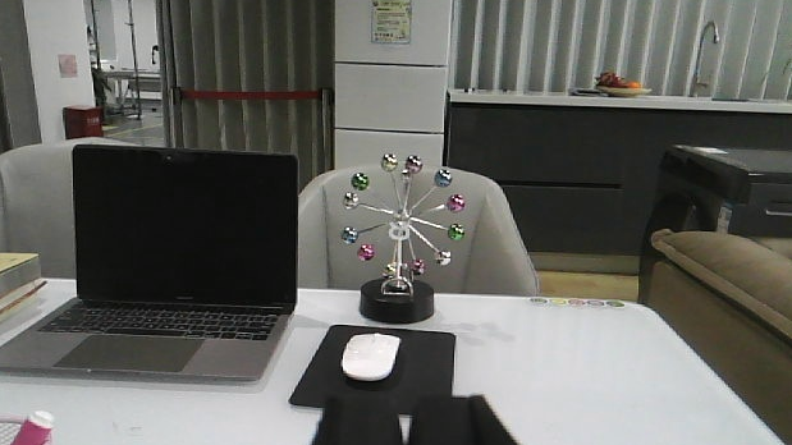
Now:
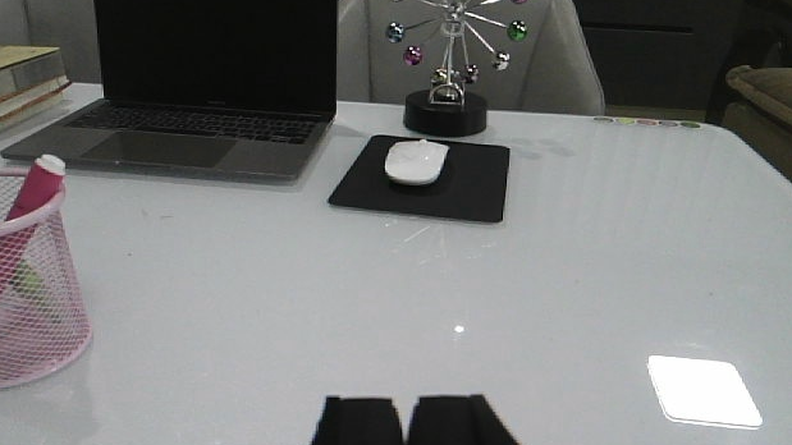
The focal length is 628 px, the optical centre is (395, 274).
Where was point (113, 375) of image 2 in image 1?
out of view
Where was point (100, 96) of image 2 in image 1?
[73, 295]
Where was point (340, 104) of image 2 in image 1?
[301, 291]
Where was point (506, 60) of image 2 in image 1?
[447, 257]
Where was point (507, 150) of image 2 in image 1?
[453, 337]
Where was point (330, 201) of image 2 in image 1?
[291, 401]
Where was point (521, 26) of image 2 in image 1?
[459, 228]
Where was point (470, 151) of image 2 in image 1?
[420, 340]
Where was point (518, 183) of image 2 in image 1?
[464, 372]
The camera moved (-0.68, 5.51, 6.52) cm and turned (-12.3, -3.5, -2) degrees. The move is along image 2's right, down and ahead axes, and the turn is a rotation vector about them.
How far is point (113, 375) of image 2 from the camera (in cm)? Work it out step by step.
Match in image 1: out of view, so can't triangulate
Depth ≈ 37.3 cm
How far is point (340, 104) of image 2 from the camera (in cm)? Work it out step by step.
Match in image 1: (301, 291)
Lens distortion: small
Without the rotation = (301, 291) rotated by (12.3, 3.5, 2) degrees = (341, 152)
Shift in y = 152 − 104 = 48 px
Pixels from centre = 152 − 274 = -122 px
Depth = (focal length × move down − pixels from centre × move ahead) ÷ shift = (628 × 5.51 − (-122) × 6.52) ÷ 48 = (3460.28 − (-795.44)) ÷ 48 = 4255.72 ÷ 48 = 88.7 cm
